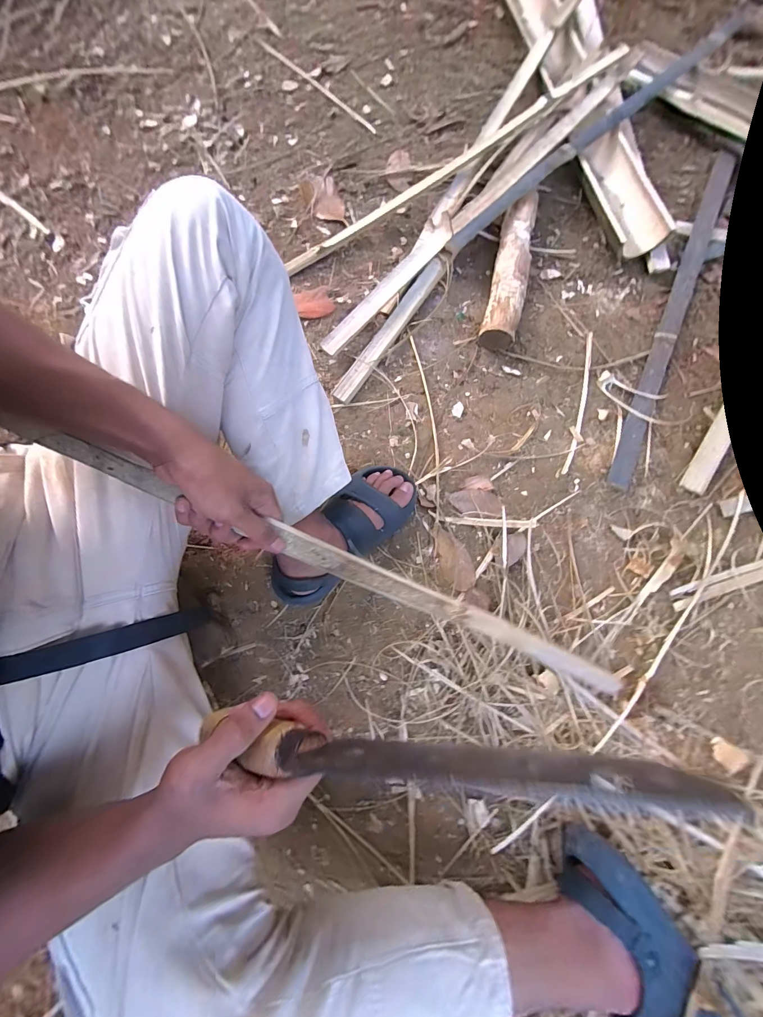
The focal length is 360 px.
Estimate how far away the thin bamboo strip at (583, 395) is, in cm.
64.9
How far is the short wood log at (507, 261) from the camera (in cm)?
67.8
